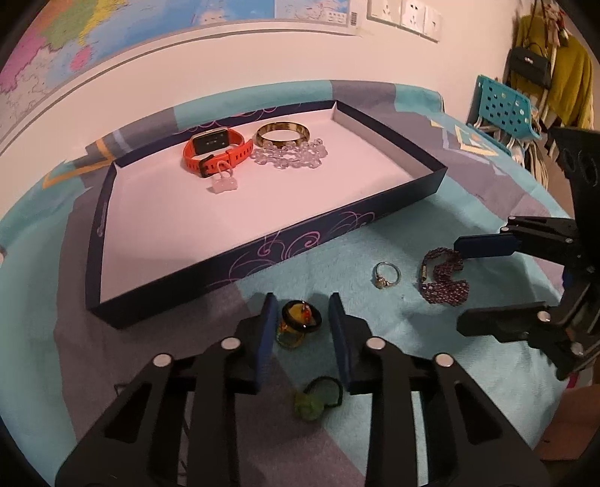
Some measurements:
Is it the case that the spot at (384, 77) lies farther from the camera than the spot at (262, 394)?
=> Yep
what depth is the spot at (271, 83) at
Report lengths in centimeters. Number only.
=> 29.5
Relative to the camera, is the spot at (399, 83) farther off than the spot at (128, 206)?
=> Yep
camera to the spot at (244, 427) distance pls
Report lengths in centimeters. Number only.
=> 8.5
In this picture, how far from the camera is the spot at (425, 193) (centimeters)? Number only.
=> 18.9
